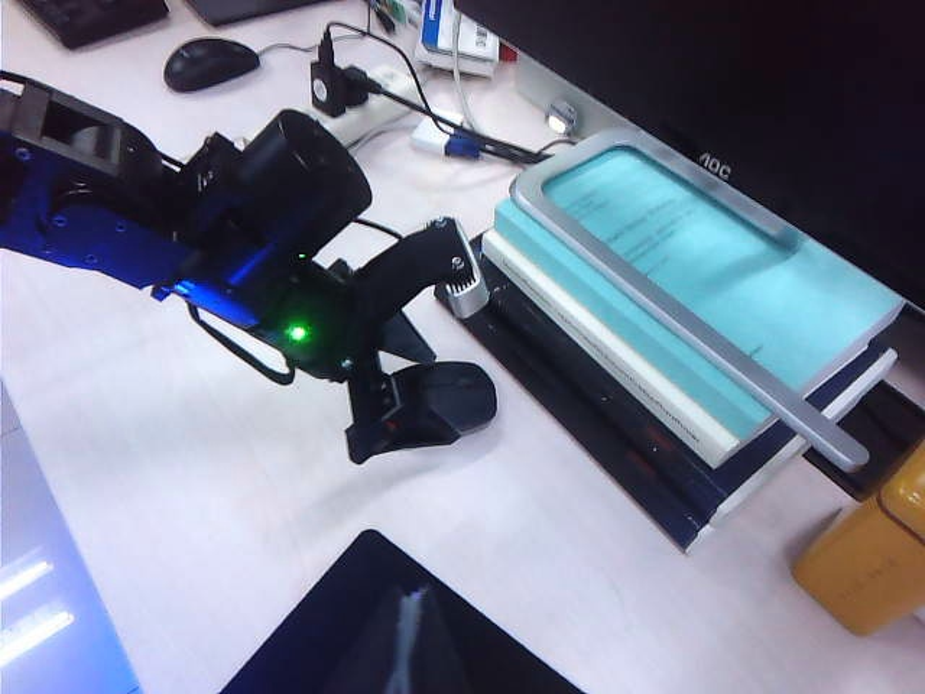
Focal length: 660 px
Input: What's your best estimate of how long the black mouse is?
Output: around 3.9 inches
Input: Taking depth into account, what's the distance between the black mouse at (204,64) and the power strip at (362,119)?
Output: around 8.4 inches
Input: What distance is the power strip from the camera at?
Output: around 27.5 inches
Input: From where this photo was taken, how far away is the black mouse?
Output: around 29.6 inches
